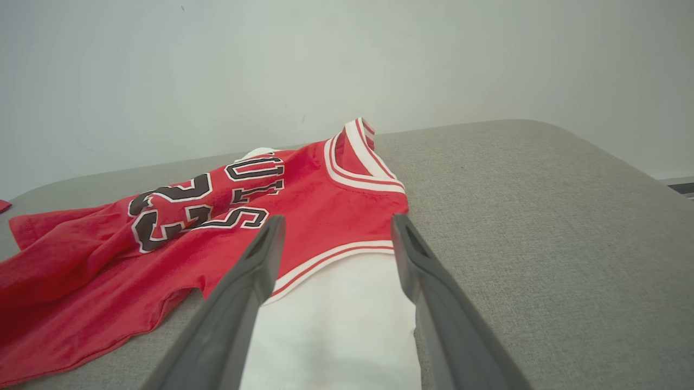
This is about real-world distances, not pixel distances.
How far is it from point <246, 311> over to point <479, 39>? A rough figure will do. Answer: Roughly 60 centimetres.
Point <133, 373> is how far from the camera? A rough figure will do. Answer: Depth: 16 centimetres.
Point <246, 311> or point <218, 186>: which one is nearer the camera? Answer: I'd say point <246, 311>.
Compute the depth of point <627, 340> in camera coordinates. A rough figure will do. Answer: Estimated at 14 centimetres.
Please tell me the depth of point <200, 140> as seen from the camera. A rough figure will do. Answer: 60 centimetres from the camera.
